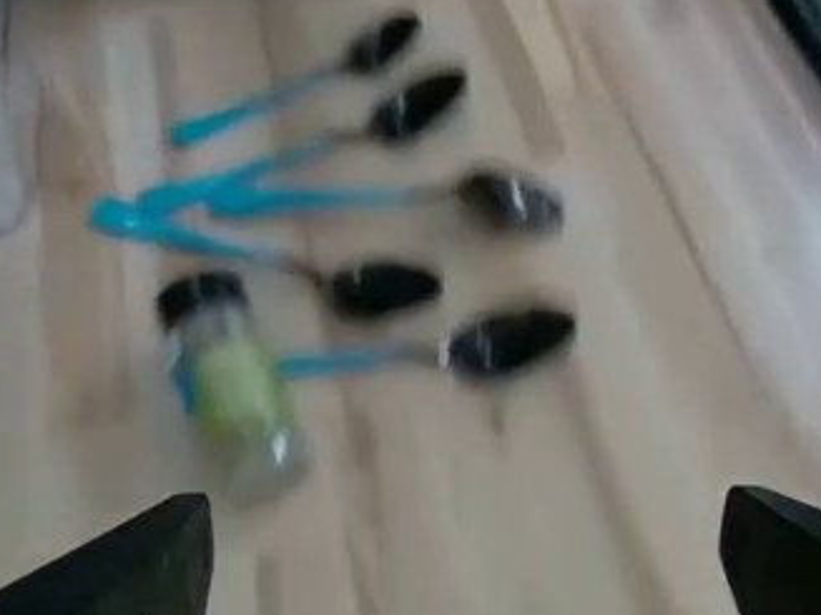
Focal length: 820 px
L/R of the jar at pixel (227, 385) w.r.t. gripper: Left.
the jar at pixel (227, 385) distance along gripper axis: 0.246 meters.
